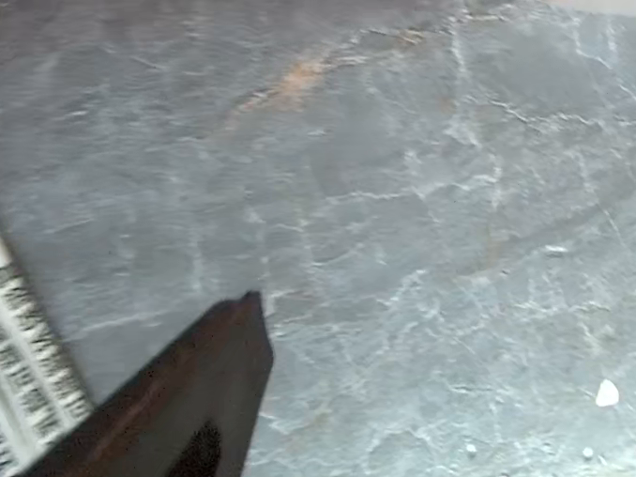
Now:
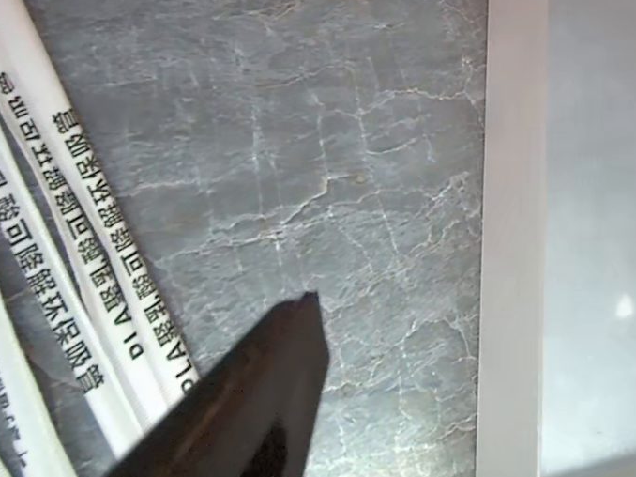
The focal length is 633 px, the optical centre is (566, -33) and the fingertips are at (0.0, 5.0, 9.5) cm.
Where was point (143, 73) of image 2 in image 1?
[81, 215]
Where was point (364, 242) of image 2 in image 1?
[316, 358]
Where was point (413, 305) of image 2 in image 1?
[373, 418]
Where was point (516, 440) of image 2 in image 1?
out of view
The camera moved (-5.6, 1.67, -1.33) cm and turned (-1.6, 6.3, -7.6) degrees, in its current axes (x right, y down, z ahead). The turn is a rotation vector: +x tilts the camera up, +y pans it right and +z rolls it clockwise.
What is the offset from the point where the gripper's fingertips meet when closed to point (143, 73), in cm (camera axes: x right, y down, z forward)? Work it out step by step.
Match in image 1: (81, 215)
Lens distortion: small
Without the rotation = (81, 215) rotated by (1.6, -6.3, 7.6) degrees = (-66, 142)
Parallax in x = -66 - 143 = -209 px
Pixels from centre = -66 - 566 = -632 px
Depth = (focal length · move right - pixels from centre · move ahead) / parallax = (633 · (-5.6) - (-632) · (-1.33)) / (-209) = (-3544.8 - 840.56) / (-209) = -4385.36 / (-209) = 21.0 cm
Right of the camera ≈ -14.1 cm
Down from the camera ≈ 3.3 cm
Offset = (right, down, depth) - fingertips = (-14.1, 3.3, 21.0) - (0.0, 5.0, 9.5) = (-14.1, -1.7, 11.5) cm
Between the fingers? no
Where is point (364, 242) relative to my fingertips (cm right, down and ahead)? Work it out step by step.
Match in image 1: (316, 358)
Lens distortion: small
Without the rotation = (316, 358) rotated by (1.6, -6.3, 7.6) degrees = (185, 313)
Parallax in x = 185 - 364 = -179 px
Pixels from centre = 185 - 566 = -381 px
Depth = (focal length · move right - pixels from centre · move ahead) / parallax = (633 · (-5.6) - (-381) · (-1.33)) / (-179) = (-3544.8 - 506.73) / (-179) = -4051.53 / (-179) = 22.6 cm
Right of the camera ≈ -7.2 cm
Down from the camera ≈ 9.2 cm
Offset = (right, down, depth) - fingertips = (-7.2, 9.2, 22.6) - (0.0, 5.0, 9.5) = (-7.2, 4.2, 13.1) cm
Between the fingers? no
